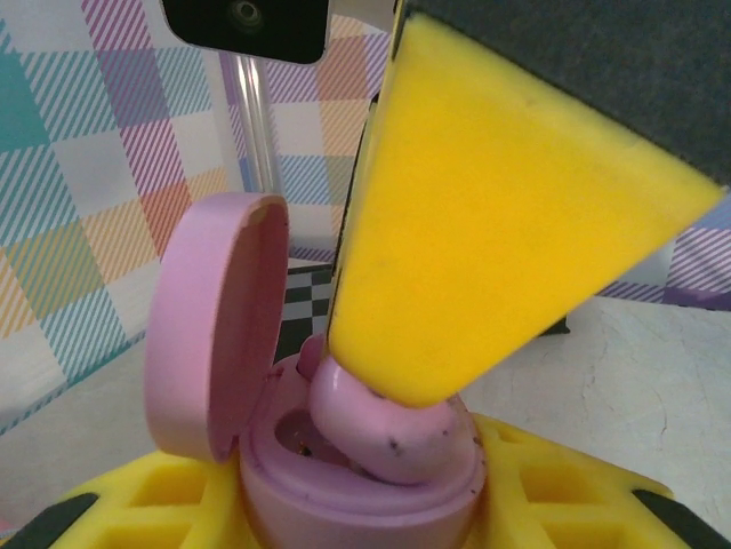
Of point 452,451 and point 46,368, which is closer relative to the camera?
point 452,451

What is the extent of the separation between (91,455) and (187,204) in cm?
38.3

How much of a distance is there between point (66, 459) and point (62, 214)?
0.871 ft

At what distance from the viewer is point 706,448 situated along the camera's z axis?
0.36m

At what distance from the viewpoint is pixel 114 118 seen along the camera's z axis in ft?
1.81

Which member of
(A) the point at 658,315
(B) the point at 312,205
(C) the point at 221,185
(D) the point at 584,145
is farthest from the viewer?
(B) the point at 312,205

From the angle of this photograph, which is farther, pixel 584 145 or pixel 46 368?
pixel 46 368

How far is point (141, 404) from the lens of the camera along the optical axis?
18.54 inches

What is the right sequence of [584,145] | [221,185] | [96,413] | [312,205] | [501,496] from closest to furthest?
[584,145] < [501,496] < [96,413] < [221,185] < [312,205]

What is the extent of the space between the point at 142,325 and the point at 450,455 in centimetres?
64.1

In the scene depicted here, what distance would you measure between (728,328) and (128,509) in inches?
25.15

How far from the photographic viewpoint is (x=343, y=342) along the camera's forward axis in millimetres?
53

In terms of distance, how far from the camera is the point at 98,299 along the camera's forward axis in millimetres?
556

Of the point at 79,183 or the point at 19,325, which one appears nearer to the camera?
the point at 19,325

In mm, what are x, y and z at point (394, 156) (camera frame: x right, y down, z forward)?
(3, -11, 43)

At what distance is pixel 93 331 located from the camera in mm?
553

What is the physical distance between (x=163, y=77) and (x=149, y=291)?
11.63 inches

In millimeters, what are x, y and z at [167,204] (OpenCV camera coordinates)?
(-275, -103, 640)

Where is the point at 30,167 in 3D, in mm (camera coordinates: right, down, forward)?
(-348, -115, 470)

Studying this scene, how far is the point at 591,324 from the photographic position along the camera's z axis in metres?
0.54

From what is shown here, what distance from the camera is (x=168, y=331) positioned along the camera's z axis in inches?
1.96

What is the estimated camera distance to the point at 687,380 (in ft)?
1.44

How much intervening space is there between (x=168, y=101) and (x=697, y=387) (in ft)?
2.35
